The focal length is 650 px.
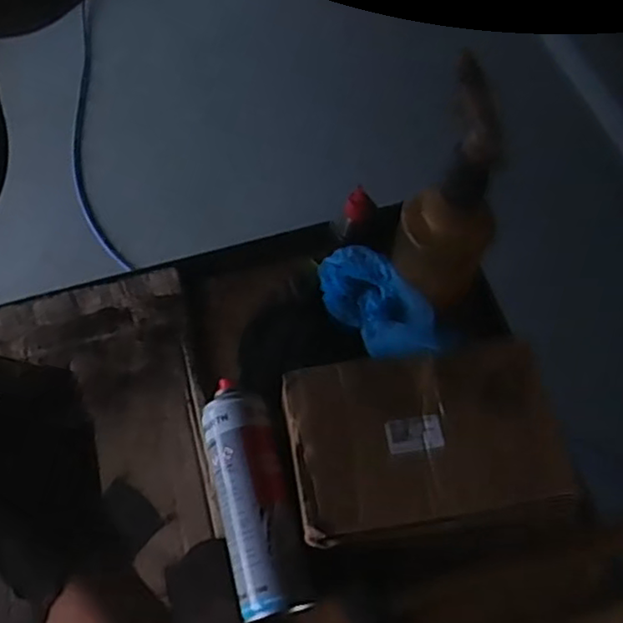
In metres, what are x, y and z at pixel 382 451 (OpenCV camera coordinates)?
(0.063, 0.125, 0.582)

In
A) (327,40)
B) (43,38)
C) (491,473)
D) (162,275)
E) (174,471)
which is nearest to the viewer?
(491,473)

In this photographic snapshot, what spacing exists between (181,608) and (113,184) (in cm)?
155.1

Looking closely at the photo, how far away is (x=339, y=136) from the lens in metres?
1.624

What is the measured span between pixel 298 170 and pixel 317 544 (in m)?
1.265

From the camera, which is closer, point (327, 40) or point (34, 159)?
point (327, 40)

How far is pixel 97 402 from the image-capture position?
66.4 centimetres

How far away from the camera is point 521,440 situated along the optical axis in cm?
58.6

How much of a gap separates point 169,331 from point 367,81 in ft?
3.525

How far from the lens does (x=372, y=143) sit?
156.1 cm

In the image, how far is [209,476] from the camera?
2.101ft

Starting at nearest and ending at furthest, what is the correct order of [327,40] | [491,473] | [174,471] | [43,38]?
[491,473] → [174,471] → [327,40] → [43,38]

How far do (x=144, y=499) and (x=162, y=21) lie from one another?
5.101 ft

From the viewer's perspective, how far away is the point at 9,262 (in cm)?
178.9

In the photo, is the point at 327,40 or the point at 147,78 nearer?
the point at 327,40

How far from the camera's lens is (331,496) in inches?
22.07

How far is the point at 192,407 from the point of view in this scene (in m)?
0.673

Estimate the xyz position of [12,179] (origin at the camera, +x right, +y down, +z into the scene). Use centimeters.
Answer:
(-81.5, -35.8, 176.9)

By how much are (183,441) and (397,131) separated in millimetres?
1068

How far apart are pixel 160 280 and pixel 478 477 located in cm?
38.8

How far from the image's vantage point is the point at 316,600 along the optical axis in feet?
1.900

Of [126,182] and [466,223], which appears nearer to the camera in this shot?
[466,223]

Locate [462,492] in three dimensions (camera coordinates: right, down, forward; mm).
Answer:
(132, 159, 572)
